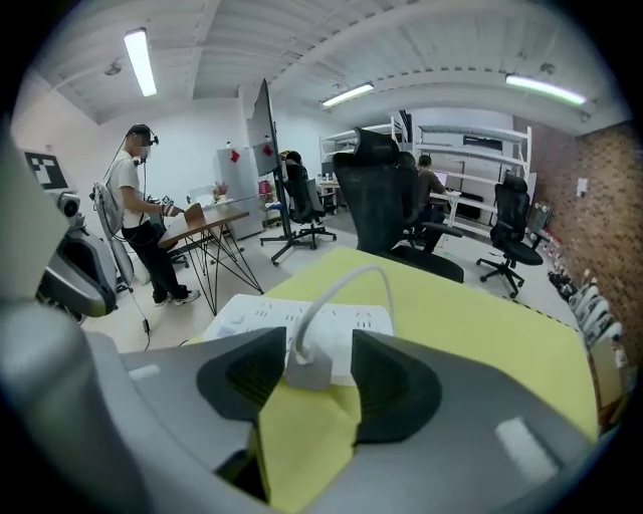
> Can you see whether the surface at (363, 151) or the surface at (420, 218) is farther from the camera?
surface at (420, 218)
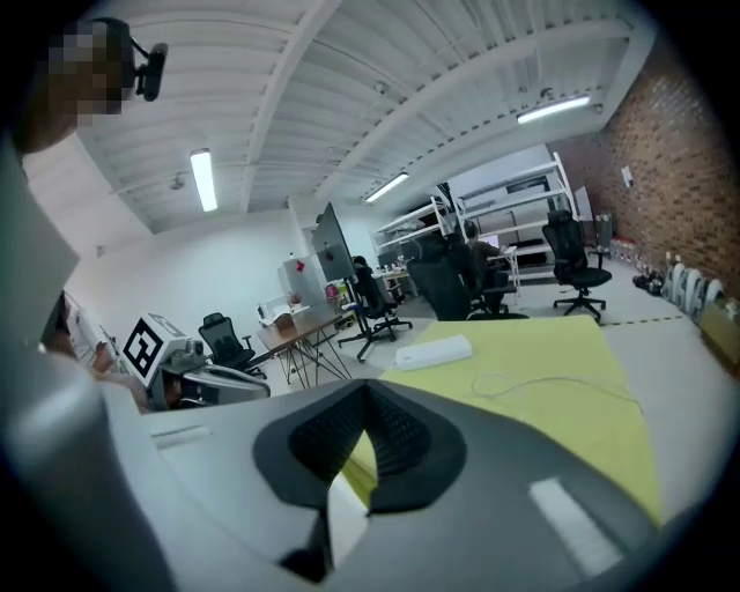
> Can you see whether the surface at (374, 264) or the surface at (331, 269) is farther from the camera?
surface at (374, 264)
